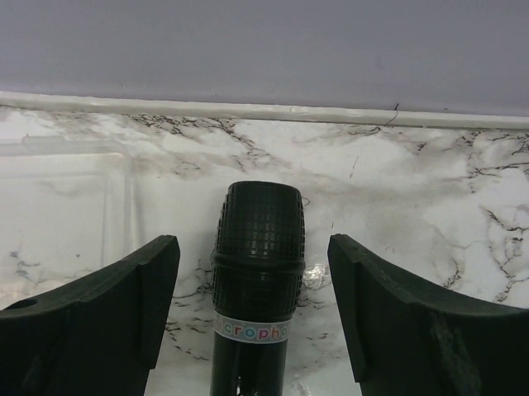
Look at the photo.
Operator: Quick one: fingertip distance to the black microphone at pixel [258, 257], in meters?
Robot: About 0.011 m from the black microphone at pixel [258, 257].
